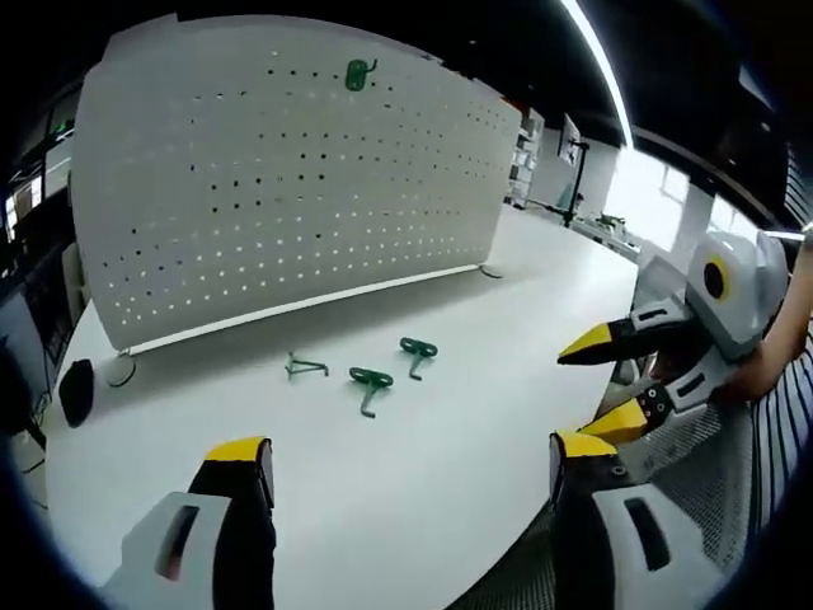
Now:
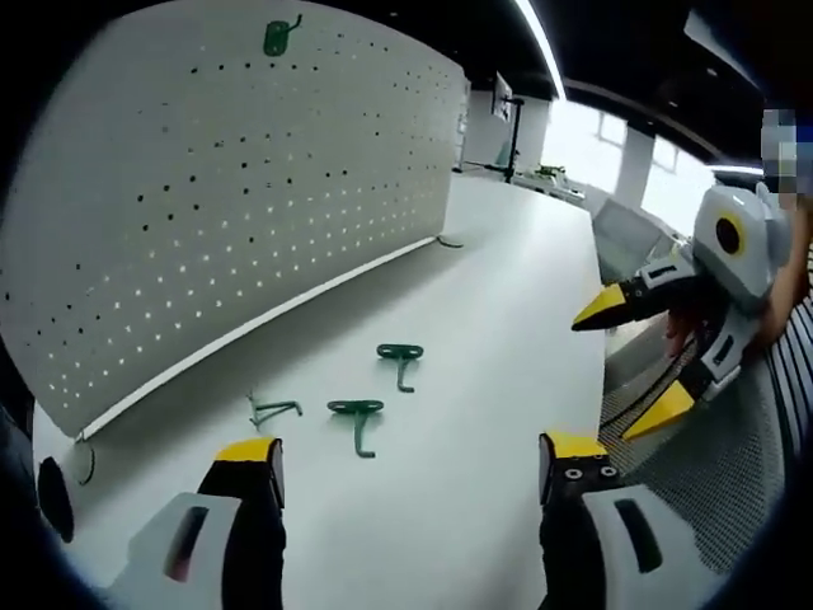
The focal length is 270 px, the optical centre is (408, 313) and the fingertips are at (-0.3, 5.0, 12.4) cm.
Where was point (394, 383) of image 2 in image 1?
[407, 370]
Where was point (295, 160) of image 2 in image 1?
[360, 180]
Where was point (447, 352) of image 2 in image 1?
[462, 359]
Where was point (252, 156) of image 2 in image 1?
[320, 170]
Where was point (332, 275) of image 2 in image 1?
[377, 279]
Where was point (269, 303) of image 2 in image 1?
[307, 293]
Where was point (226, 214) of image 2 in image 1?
[286, 213]
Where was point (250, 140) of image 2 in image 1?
[321, 157]
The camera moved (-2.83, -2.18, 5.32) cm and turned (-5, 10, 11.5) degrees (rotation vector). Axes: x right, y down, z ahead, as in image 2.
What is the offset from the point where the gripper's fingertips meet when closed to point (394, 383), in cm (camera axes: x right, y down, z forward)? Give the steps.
Same point in image 1: (407, 370)
Lens distortion: small
Without the rotation = (407, 370) rotated by (5, -10, -11.5) degrees = (369, 350)
Shift in y = 350 - 383 = -33 px
Pixels from centre = 350 - 313 = 37 px
Depth = (focal length * move down - pixels from centre * move ahead) / shift = (270 * (-2.18) - 37 * 5.32) / (-33) = (-588.6 - 196.84) / (-33) = -785.44 / (-33) = 23.8 cm
Right of the camera = (x - centre x) * depth / focal length = (394 - 408) * 23.8 / 270 = -1.2 cm
Down from the camera = (y - centre y) * depth / focal length = (383 - 313) * 23.8 / 270 = 6.2 cm
From the fingertips = (right, down, depth) - fingertips = (-1.2, 6.2, 23.8) - (-0.3, 5.0, 12.4) = (-0.9, 1.2, 11.4) cm
Between the fingers? no
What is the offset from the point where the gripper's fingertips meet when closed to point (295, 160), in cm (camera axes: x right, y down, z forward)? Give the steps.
Same point in image 1: (360, 180)
Lens distortion: too large to triangulate
Estimated depth ≈ 22.8 cm
Right of the camera ≈ -11.7 cm
Down from the camera ≈ -15.8 cm
From the fingertips = (right, down, depth) - fingertips = (-11.7, -15.8, 22.8) - (-0.3, 5.0, 12.4) = (-11.4, -20.8, 10.4) cm
Between the fingers? no
